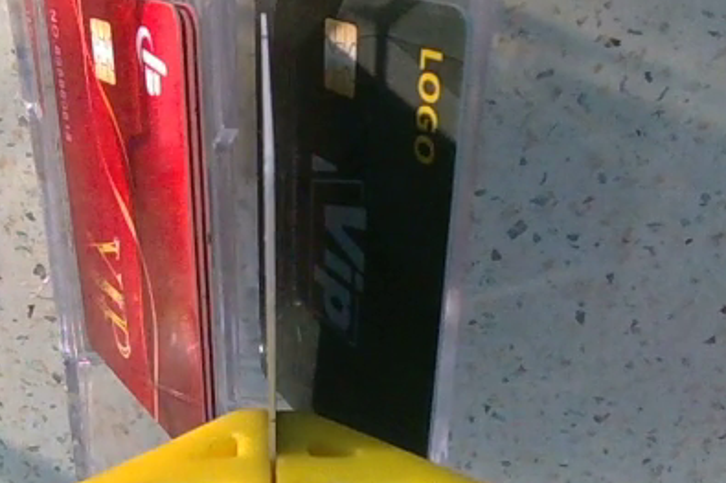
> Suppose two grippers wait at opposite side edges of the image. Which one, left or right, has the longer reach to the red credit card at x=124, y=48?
right
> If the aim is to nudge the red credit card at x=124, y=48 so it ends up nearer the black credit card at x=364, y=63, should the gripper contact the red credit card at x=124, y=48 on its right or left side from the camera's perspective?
left
